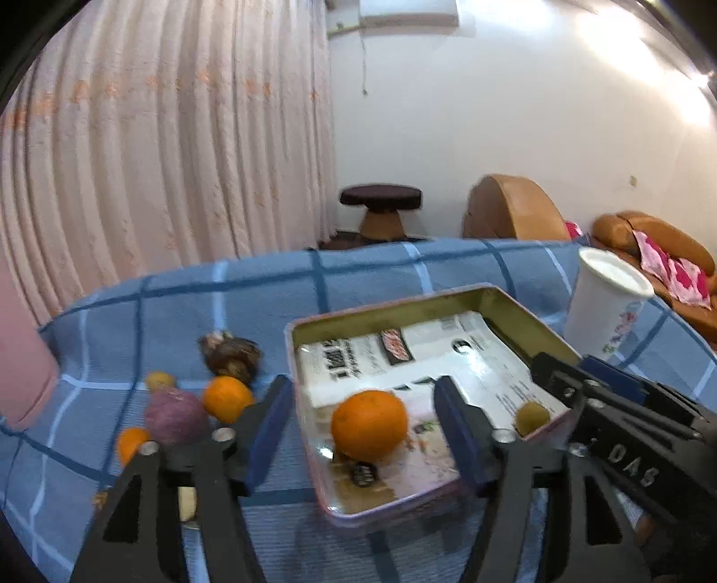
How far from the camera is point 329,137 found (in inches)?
78.76

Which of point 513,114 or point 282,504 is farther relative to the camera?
point 513,114

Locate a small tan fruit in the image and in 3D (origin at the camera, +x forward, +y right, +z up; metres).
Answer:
(532, 416), at (0.150, 0.116, -0.073)

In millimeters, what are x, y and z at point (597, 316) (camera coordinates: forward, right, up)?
(194, 229, -8)

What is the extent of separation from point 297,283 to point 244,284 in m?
0.054

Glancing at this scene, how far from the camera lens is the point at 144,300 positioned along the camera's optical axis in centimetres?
23.6

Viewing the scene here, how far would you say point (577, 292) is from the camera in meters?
0.218

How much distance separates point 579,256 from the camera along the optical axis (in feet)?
0.687

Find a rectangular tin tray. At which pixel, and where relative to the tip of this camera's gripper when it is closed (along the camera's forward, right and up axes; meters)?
[516,305], offset (0.092, 0.141, 0.038)

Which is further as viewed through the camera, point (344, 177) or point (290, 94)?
point (344, 177)

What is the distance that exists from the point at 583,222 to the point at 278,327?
2797mm

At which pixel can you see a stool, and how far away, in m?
[381, 211], 1.913 m

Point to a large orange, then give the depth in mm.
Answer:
[370, 424], 142 mm

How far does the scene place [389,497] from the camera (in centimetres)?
13.5

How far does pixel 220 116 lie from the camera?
3.173 feet

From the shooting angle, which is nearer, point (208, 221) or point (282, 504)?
point (282, 504)

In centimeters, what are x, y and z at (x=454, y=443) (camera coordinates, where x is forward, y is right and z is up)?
(8.4, 3.3, -4.7)

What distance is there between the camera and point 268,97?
48.78 inches

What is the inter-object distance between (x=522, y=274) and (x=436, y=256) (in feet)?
0.368

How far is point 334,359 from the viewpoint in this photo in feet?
0.742

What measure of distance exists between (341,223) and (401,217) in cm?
57.4
